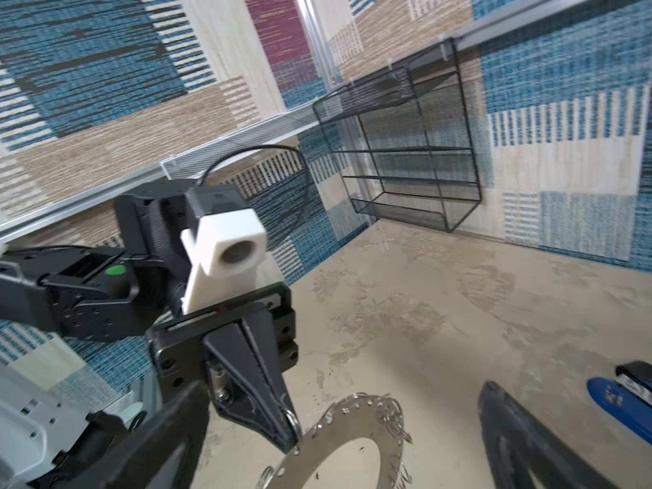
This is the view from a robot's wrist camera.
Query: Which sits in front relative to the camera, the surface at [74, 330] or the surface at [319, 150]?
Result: The surface at [74, 330].
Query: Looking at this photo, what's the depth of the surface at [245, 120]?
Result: ~710 mm.
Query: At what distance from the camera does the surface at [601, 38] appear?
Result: ~333 mm.
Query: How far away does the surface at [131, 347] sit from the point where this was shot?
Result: ~690 mm.
